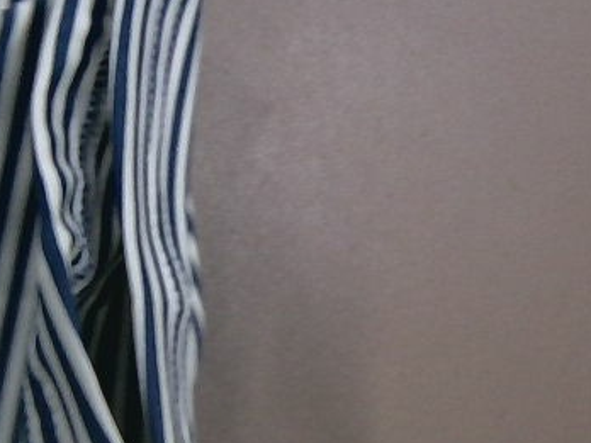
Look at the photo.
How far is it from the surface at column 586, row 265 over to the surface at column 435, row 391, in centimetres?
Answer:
Roughly 7.4 centimetres
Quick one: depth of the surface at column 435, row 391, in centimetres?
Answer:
Roughly 21.8 centimetres
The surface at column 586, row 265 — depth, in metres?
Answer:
Roughly 0.254 metres
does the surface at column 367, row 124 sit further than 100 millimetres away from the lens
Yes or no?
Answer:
Yes
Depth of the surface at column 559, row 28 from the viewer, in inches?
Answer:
Roughly 10.7 inches
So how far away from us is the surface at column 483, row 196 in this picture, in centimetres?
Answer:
Roughly 24.1 centimetres
